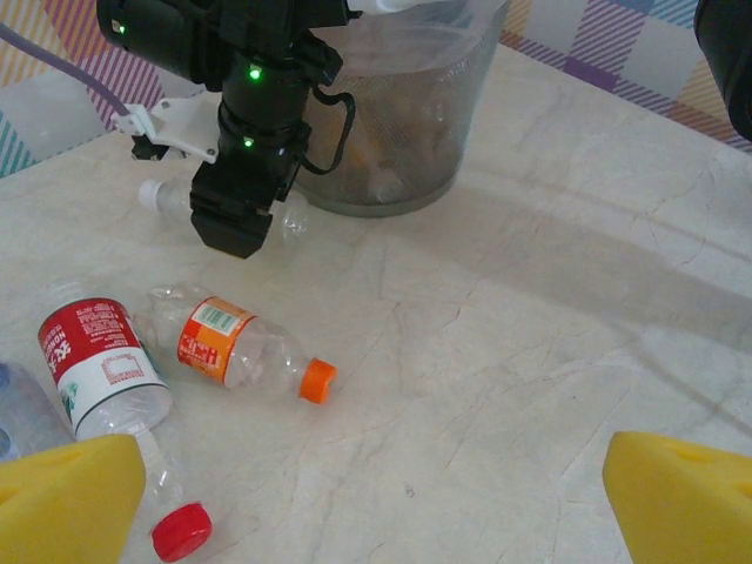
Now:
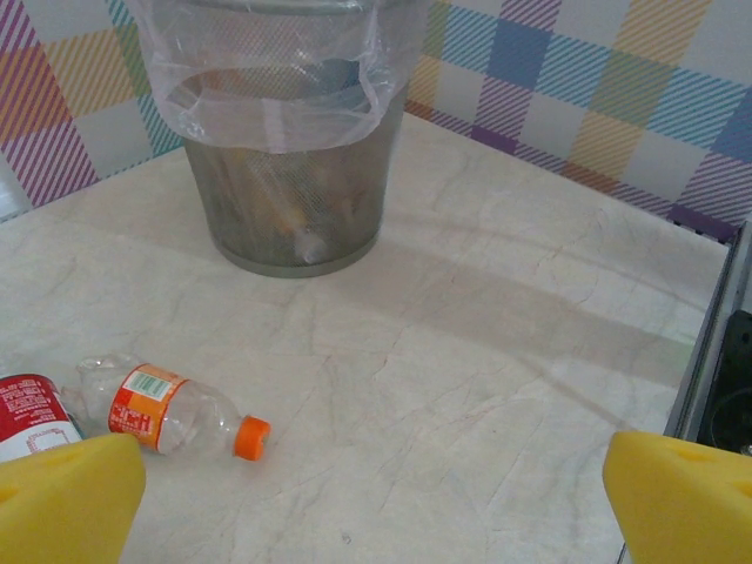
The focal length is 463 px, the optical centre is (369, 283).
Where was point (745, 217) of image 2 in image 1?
out of view
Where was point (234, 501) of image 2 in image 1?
[297, 441]
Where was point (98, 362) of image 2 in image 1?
[167, 291]
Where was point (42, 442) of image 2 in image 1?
[116, 366]
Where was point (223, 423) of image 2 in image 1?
[290, 363]
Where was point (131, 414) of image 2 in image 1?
[199, 346]
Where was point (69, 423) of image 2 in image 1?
[141, 350]
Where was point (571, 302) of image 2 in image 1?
[671, 263]
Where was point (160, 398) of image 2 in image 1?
[228, 333]
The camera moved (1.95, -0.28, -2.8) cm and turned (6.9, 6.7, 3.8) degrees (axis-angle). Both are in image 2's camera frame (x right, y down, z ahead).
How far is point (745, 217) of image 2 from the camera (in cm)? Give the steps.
In image 1: out of view, so can't triangulate
Estimated depth ~ 64.8 cm
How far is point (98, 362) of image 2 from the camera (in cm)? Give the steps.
In image 1: (167, 291)
Lens distortion: small
Without the rotation = (167, 291) rotated by (-6.9, -6.7, -3.8) degrees = (99, 366)
Parallax in y = 366 - 362 = 4 px, too small to triangulate
Estimated depth ~ 36.2 cm
